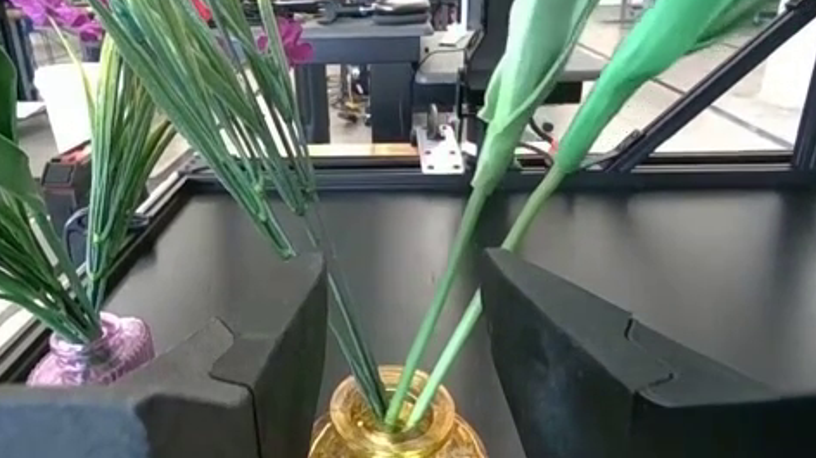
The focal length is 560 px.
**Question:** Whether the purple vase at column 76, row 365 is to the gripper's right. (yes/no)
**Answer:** no

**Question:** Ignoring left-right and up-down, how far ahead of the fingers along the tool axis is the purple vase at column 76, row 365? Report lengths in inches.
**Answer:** 5.0 in

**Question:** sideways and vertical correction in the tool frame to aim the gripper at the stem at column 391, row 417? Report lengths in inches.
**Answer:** right: 0.1 in / down: 3.7 in

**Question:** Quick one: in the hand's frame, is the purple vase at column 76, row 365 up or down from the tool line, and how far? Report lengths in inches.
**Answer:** down: 5.0 in

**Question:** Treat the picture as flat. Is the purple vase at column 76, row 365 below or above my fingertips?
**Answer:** below

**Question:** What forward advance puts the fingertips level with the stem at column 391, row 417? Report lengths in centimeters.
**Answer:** 6.0 cm

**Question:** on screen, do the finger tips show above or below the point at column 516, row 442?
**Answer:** above

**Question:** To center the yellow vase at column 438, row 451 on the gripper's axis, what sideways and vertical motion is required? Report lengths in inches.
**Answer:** right: 0.7 in / down: 3.9 in

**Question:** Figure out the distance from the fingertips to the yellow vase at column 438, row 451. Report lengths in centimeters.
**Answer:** 11.3 cm

